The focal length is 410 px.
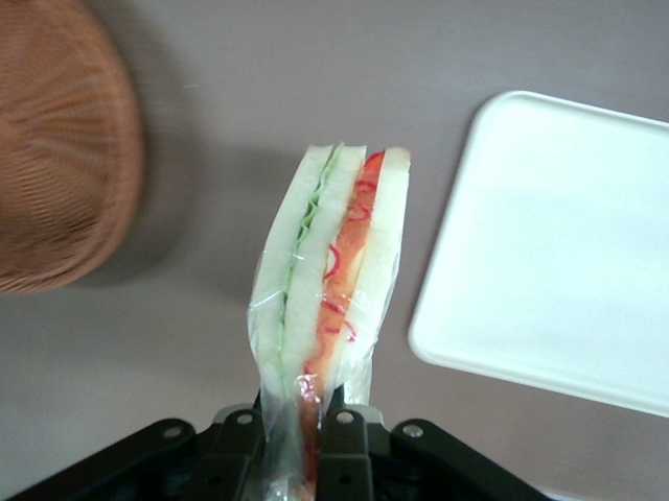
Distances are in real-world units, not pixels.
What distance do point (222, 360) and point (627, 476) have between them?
1.545 feet

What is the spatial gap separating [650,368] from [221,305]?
443 millimetres

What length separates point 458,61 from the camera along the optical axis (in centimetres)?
33.2

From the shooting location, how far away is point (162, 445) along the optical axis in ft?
0.336

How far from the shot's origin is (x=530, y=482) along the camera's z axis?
0.468 metres

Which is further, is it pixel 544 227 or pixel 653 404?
pixel 653 404

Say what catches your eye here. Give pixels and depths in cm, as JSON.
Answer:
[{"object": "tray", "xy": [553, 240], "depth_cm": 37.1}, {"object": "basket", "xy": [59, 146], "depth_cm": 36.8}, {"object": "sandwich", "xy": [329, 282], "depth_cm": 14.0}]

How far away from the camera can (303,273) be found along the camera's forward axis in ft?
0.466

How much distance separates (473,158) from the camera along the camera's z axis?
13.86 inches

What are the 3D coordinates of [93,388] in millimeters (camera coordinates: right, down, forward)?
(-290, 158, 479)

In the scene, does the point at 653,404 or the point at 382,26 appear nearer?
the point at 382,26

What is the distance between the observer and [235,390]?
0.463 metres

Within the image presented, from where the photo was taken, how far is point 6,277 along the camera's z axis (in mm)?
378

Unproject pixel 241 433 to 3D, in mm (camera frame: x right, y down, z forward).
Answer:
(-26, 48, 109)

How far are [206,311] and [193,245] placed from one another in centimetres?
7.4

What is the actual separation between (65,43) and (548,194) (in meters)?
0.432

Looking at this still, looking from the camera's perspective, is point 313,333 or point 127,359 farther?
point 127,359

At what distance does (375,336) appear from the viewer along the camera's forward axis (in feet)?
0.462
